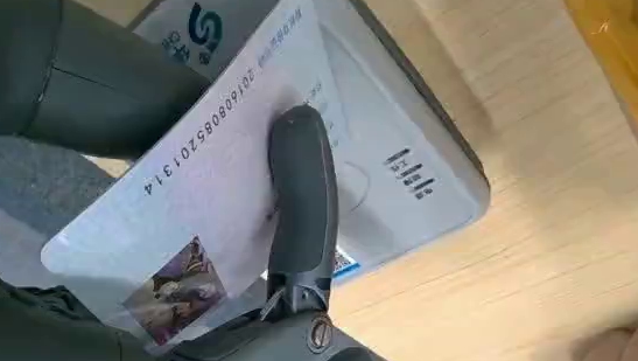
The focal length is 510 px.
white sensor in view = yes
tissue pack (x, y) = not visible
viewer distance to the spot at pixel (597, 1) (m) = 0.106
